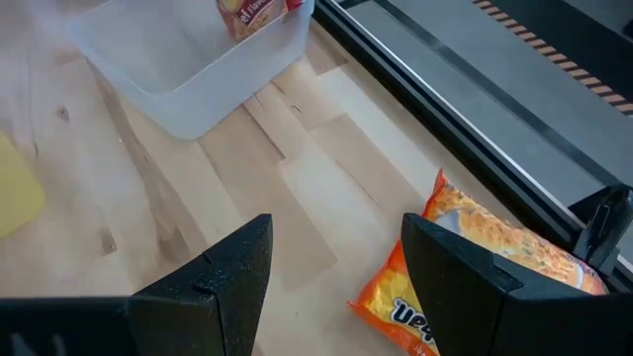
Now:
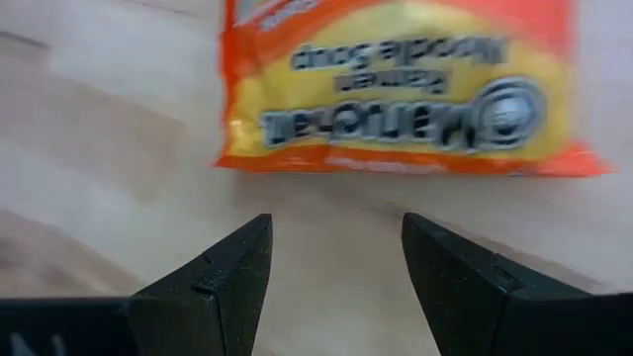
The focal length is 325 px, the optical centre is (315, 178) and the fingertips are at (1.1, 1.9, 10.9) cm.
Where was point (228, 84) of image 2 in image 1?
[386, 267]
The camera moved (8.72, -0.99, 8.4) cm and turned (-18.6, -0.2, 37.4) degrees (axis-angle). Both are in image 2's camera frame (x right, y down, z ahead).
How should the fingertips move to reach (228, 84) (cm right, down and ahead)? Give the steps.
In image 1: (386, 267)
Lens distortion: small
With the camera's turn undone = (386, 267) rotated by (18.6, 0.2, -37.4) degrees = (392, 106)
Disparity in x = 392 - 228 = 164 px
Pixels from centre = 392 - 315 = 77 px
Depth = (focal length * move right - pixels from centre * move ahead) / disparity = (325 * 8.72 - 77 * 8.4) / 164 = (2834 - 646.8) / 164 = 2187.2 / 164 = 13.3 cm
Right of the camera = (x - centre x) * depth / focal length = (228 - 315) * 13.3 / 325 = -3.6 cm
Down from the camera = (y - centre y) * depth / focal length = (84 - 178) * 13.3 / 325 = -3.8 cm
Offset = (right, down, depth) - fingertips = (-3.6, -3.8, 13.3) - (1.1, 1.9, 10.9) = (-4.7, -5.7, 2.4) cm
Would closing now pinch that exact spot? no
